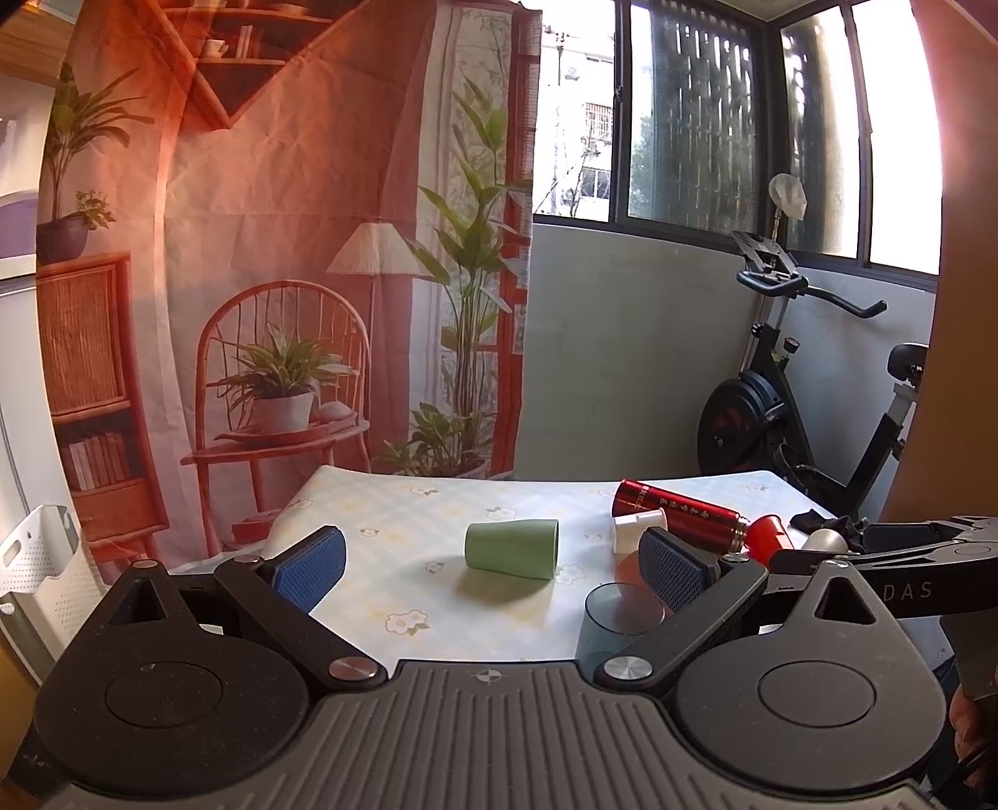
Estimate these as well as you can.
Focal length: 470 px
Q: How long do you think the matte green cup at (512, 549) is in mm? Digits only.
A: 107
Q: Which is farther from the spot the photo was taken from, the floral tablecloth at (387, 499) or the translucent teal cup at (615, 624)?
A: floral tablecloth
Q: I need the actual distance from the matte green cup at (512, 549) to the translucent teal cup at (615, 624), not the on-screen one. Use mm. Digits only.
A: 186
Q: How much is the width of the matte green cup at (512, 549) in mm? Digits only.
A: 64
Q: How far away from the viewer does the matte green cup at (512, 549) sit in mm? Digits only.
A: 504
